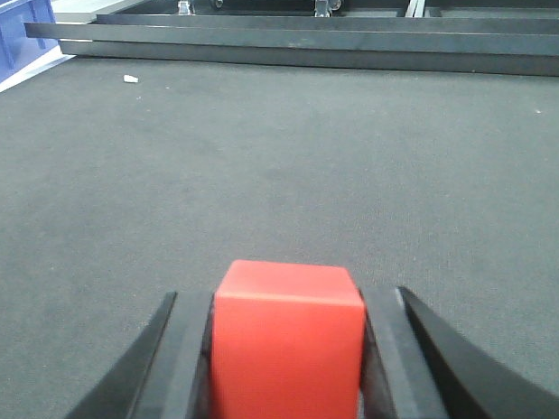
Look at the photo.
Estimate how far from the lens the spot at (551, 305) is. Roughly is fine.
about 42 cm

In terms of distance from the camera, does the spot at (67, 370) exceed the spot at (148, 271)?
no

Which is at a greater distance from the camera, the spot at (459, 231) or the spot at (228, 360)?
the spot at (459, 231)

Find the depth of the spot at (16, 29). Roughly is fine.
about 112 cm

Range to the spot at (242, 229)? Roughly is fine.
about 54 cm

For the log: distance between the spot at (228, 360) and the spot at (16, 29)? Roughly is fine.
about 130 cm

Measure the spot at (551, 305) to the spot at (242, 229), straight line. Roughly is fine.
about 32 cm

